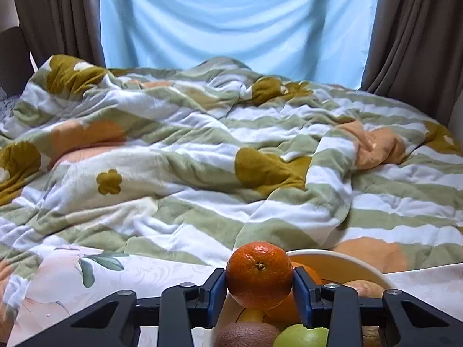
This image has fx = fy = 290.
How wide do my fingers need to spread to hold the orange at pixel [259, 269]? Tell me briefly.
Something like 0.032 meters.

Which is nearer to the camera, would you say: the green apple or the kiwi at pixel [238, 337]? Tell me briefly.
The closer one is the green apple.

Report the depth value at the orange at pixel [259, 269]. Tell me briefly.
Roughly 0.128 meters from the viewpoint.

